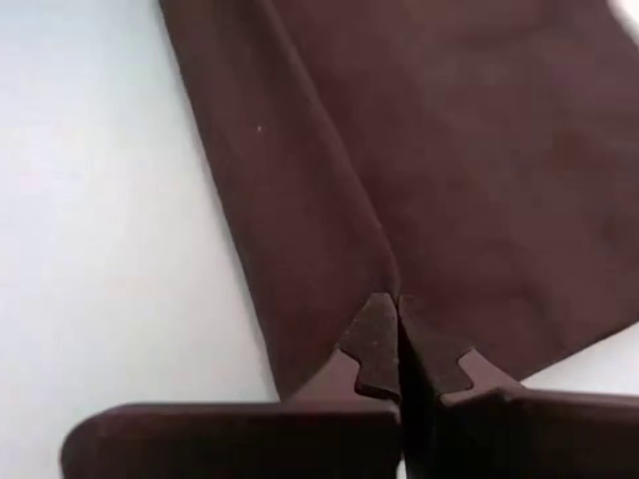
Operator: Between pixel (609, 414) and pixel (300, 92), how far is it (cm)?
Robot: ~16.1 centimetres
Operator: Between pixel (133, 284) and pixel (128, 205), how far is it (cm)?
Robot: ~3.0 centimetres
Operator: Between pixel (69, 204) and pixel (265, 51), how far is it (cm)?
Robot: ~9.6 centimetres
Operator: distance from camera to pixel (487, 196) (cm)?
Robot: ~16.3 centimetres
